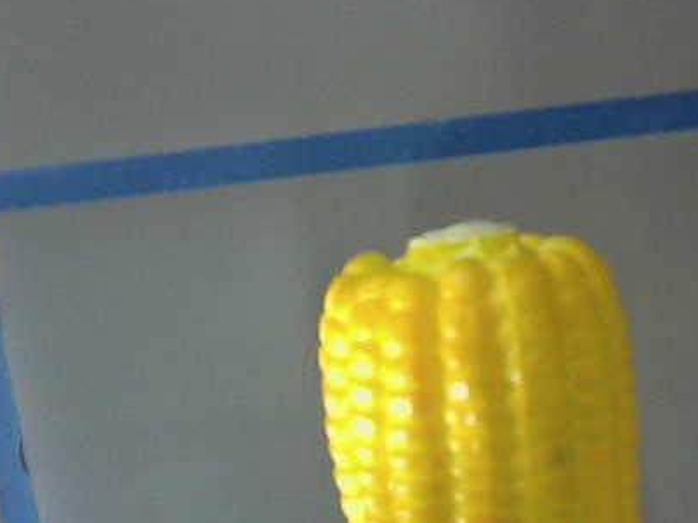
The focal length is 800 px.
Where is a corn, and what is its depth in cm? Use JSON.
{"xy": [480, 391], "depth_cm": 11.8}
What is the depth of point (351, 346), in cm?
12.4
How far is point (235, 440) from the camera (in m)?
0.21
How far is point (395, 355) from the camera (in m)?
0.12
